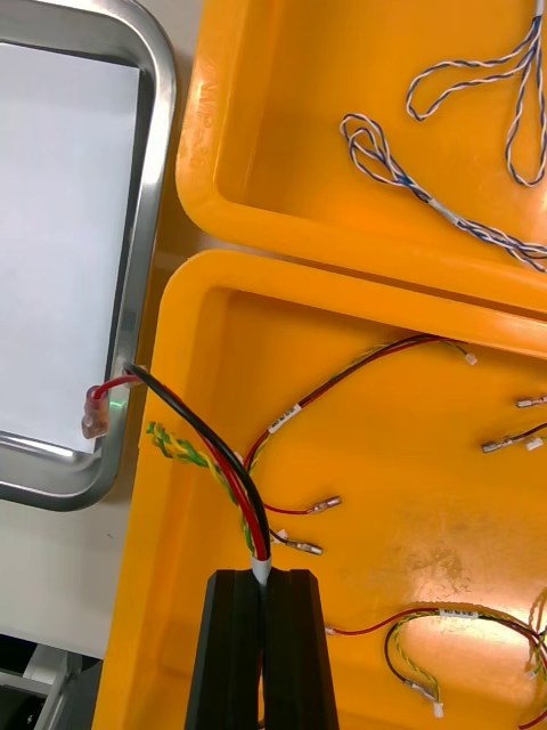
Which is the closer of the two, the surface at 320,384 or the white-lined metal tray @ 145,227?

The white-lined metal tray @ 145,227

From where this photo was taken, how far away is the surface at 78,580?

About 302 millimeters

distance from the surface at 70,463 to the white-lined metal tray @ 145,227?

About 147 millimeters

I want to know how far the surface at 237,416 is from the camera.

About 263 millimeters

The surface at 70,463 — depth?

About 266 millimeters

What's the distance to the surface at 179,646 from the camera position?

About 303 millimeters

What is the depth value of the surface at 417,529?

About 272 millimeters

